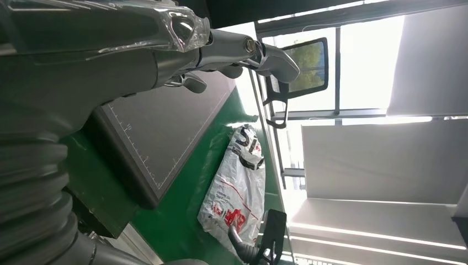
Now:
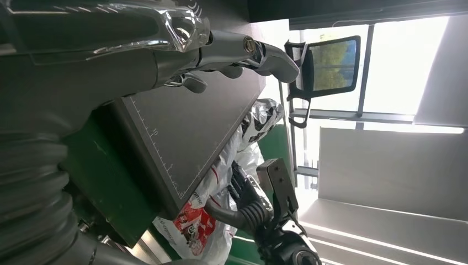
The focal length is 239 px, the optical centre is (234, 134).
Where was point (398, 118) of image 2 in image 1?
[372, 112]
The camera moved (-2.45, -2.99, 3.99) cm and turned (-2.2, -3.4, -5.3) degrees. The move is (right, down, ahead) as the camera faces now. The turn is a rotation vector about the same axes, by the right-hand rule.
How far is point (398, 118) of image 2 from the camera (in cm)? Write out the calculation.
In image 1: (372, 112)
Lens distortion: small
Without the rotation = (372, 112) rotated by (2.2, 3.4, 5.3) degrees = (394, 116)
Shift in x = 394 − 398 = -4 px, too small to triangulate
Estimated depth ≈ 311.1 cm
